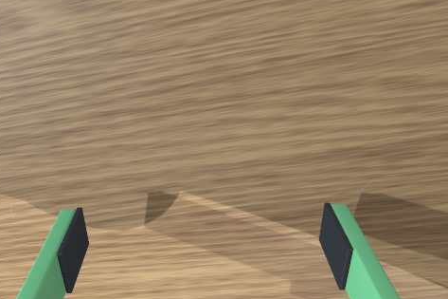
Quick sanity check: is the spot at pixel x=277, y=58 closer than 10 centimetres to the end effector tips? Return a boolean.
True

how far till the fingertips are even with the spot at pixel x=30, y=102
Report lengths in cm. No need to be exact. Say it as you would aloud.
Three centimetres

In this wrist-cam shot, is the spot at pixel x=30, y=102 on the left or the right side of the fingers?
Left

